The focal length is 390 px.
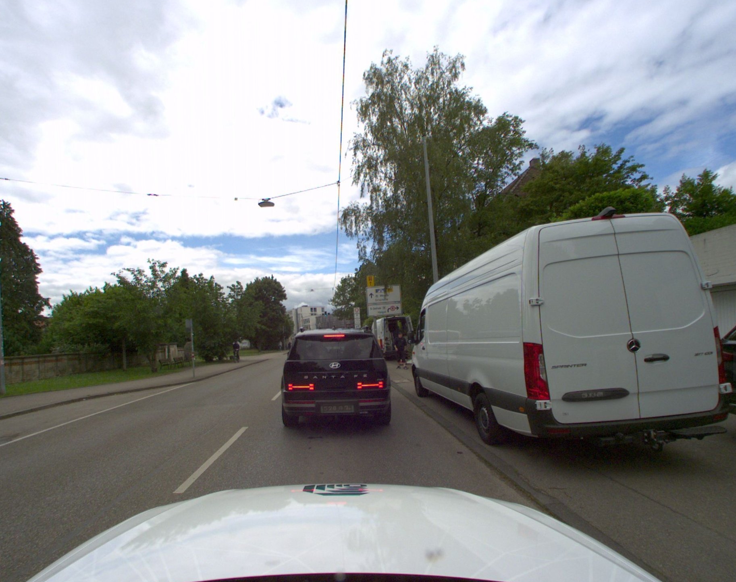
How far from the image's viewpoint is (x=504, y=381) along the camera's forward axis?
467 cm

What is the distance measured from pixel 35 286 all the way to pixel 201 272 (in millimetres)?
30550

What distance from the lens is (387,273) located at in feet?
75.2

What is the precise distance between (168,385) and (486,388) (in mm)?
14954

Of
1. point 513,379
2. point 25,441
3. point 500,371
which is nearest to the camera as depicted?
point 513,379

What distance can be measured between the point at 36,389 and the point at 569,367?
63.4 feet

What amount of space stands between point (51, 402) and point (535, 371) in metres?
14.1

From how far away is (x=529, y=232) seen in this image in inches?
173

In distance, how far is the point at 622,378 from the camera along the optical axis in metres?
4.08

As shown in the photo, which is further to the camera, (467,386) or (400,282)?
(400,282)

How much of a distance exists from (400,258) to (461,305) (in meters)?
15.2

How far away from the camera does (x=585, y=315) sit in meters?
4.18

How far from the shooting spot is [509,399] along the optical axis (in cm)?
447

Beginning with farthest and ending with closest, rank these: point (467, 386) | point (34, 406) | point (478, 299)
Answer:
point (34, 406) → point (467, 386) → point (478, 299)

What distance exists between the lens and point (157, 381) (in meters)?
17.2

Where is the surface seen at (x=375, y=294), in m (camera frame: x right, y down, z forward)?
(0.32, 0.26, 23.32)

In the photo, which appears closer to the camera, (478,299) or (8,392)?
(478,299)

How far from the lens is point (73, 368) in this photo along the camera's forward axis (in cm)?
2191

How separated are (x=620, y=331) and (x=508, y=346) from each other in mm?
1024

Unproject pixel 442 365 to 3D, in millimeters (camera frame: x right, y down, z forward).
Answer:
(1325, 1358, 7190)

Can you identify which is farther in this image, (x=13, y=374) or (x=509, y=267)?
(x=13, y=374)

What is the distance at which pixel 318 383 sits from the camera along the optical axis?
5.94 metres

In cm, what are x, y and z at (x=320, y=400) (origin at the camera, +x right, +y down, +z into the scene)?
(-74, 166, 582)
